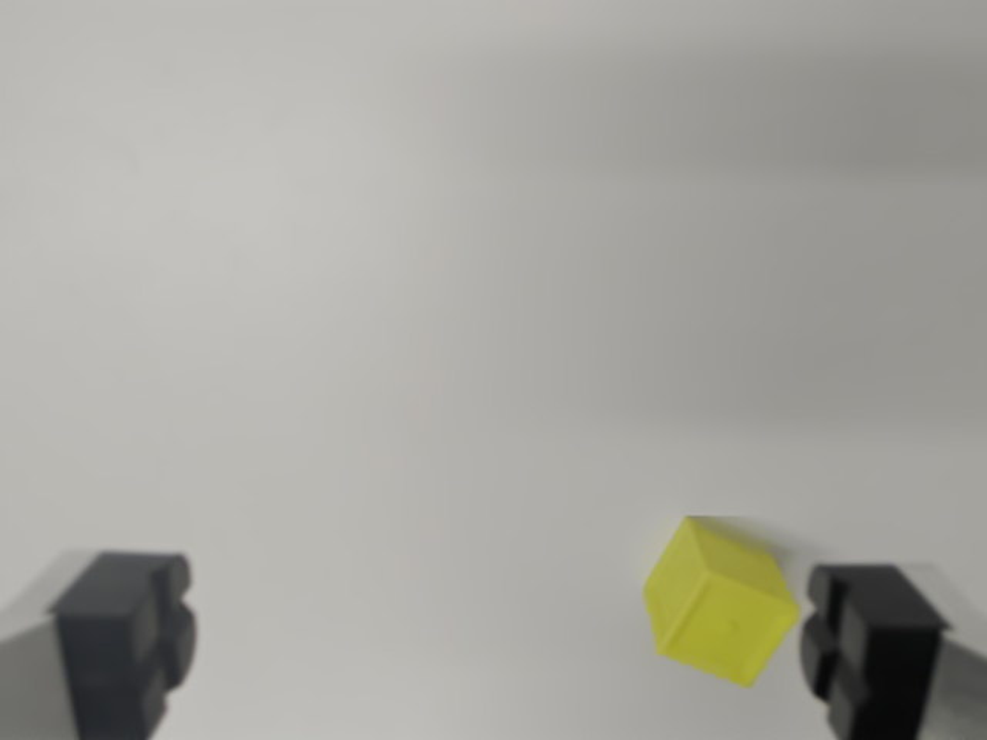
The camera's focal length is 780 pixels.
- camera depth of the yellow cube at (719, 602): 39.2 cm
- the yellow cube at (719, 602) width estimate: 7.4 cm
